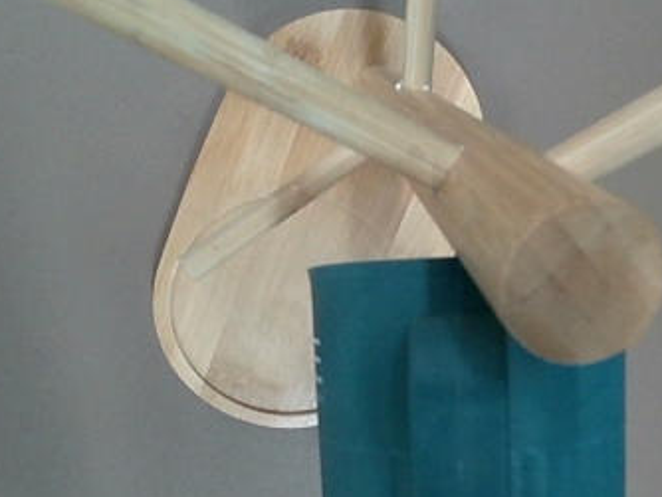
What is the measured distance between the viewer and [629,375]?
0.432 m

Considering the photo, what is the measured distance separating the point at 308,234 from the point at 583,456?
0.836 feet

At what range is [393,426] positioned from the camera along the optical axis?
154 millimetres

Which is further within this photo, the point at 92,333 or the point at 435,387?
the point at 92,333

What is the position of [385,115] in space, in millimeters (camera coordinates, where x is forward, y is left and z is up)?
(140, -10, 24)

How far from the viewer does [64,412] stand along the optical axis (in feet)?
1.377

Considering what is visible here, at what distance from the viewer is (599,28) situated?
376 millimetres

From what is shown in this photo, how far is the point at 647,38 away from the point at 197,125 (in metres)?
0.227

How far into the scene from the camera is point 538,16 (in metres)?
0.373

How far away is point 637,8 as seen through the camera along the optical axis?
37.4 cm

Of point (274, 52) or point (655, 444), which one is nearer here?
point (274, 52)

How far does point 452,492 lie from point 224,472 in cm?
31.5

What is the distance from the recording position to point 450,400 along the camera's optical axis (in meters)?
0.141

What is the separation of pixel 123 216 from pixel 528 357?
288mm

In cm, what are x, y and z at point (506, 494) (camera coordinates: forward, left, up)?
(14.0, -3.3, -4.7)

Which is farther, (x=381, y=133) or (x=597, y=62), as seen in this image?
(x=597, y=62)

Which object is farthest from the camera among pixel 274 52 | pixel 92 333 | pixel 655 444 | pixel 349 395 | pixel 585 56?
pixel 655 444

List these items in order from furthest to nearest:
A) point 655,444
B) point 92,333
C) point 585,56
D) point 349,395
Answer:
1. point 655,444
2. point 92,333
3. point 585,56
4. point 349,395

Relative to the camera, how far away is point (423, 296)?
0.154 m

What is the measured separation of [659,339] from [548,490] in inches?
12.68

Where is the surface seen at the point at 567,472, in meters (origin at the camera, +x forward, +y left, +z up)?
(0.144, -0.046, -0.044)

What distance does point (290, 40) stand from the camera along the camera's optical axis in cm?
36.2

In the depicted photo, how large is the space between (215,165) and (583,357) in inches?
11.56
